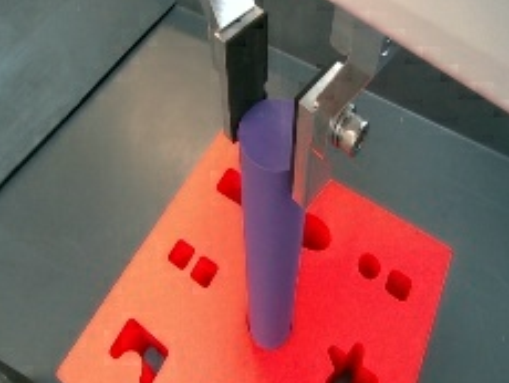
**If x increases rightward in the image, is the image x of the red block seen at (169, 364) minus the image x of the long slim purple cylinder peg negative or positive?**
Negative.

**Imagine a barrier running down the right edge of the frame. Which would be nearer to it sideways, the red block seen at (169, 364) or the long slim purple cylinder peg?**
The long slim purple cylinder peg.

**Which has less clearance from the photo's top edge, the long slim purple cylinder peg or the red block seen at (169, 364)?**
The long slim purple cylinder peg.

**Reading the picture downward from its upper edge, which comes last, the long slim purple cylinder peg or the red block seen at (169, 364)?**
The red block.

